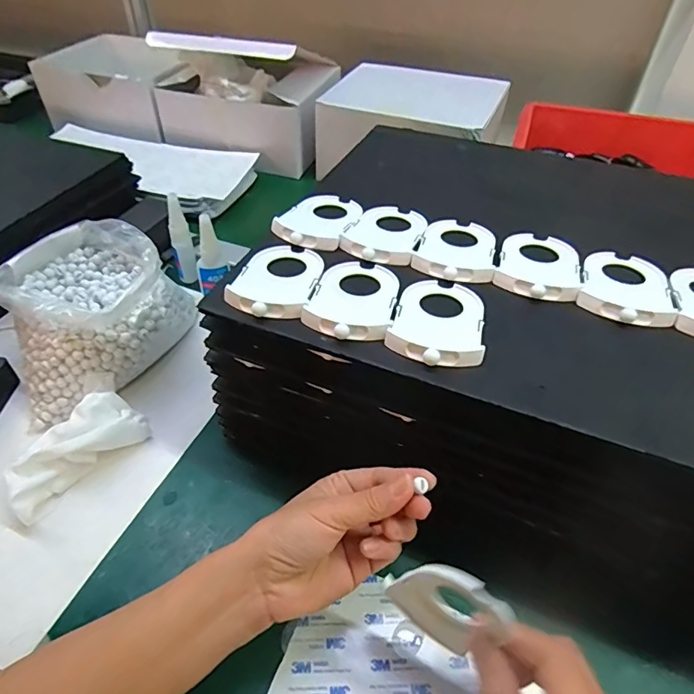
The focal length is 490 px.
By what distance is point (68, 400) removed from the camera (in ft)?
1.404

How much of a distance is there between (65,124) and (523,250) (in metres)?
0.843

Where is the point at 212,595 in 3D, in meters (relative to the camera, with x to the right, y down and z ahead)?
(-0.078, 0.144, 0.278)

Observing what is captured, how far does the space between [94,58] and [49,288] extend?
67.8 centimetres

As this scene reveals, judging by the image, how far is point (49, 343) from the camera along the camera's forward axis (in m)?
0.408

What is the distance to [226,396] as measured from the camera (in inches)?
15.78

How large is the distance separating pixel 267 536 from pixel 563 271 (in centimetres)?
27.5

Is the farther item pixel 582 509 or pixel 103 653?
pixel 582 509

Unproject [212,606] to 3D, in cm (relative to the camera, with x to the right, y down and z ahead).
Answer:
(-7.8, 15.0, 27.8)

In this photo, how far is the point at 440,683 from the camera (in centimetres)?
31.3

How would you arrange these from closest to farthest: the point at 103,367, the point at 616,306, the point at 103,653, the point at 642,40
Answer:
1. the point at 103,653
2. the point at 616,306
3. the point at 103,367
4. the point at 642,40

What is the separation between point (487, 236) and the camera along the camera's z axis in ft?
1.312

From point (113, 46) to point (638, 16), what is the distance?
1324 mm

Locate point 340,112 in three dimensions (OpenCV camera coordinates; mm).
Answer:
(-10, -334, 708)

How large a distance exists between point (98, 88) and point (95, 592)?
0.783m

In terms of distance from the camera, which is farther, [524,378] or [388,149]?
[388,149]

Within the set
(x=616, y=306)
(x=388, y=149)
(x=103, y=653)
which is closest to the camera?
(x=103, y=653)

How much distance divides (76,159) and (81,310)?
0.361 meters

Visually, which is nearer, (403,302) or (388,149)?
(403,302)

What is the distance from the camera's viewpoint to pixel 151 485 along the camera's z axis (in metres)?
0.400

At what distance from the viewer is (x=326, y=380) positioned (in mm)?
366

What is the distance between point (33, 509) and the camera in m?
0.365

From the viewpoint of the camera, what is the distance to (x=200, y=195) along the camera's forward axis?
2.226ft
